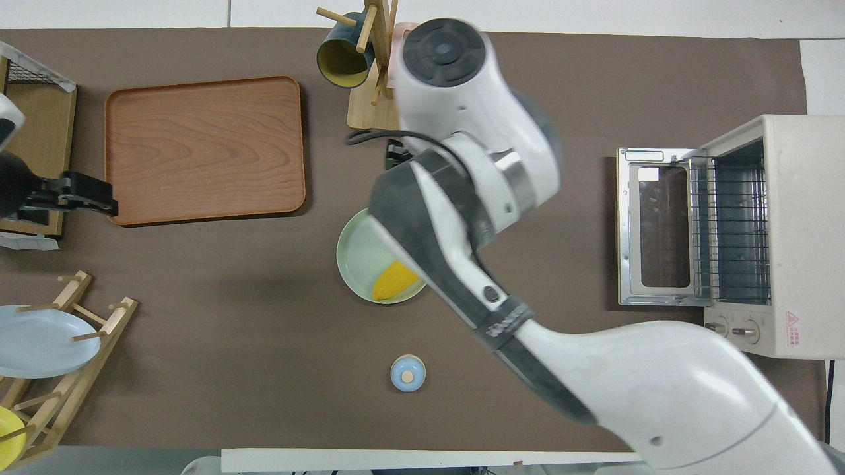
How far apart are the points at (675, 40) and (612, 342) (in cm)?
80.5
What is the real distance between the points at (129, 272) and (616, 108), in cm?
98.2
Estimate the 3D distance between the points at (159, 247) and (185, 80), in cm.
32.8
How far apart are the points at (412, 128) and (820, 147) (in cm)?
64.0
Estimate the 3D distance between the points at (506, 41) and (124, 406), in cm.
99.0
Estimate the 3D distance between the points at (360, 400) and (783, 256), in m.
0.711
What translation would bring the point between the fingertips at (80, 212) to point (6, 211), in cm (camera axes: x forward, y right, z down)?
-12.5, 2.2, 0.6
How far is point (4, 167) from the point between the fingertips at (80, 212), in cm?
14.9
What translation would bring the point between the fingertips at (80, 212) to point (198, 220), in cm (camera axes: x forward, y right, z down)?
27.2, 1.6, 0.0
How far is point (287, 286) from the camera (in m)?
0.844
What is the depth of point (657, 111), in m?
0.880
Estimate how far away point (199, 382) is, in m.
0.818
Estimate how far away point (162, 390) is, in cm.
81.6
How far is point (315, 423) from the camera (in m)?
0.817
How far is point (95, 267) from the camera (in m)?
0.845
